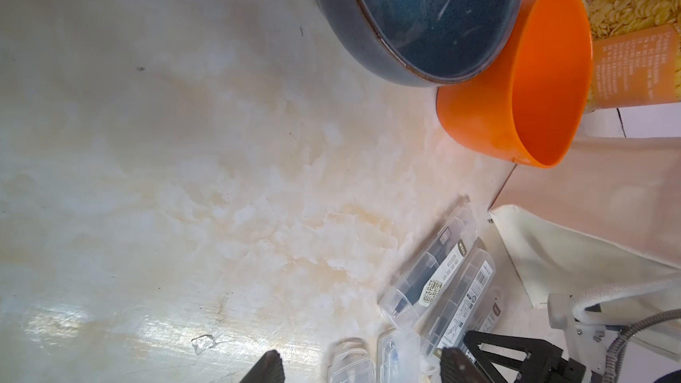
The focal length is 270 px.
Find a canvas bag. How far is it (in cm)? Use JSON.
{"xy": [618, 216], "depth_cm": 23.0}
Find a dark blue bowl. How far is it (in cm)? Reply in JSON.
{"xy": [425, 37], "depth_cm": 19.1}
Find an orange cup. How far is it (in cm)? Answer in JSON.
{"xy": [510, 125], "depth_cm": 17.5}
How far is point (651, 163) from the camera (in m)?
0.23
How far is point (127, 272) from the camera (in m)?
0.14
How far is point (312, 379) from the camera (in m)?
0.22
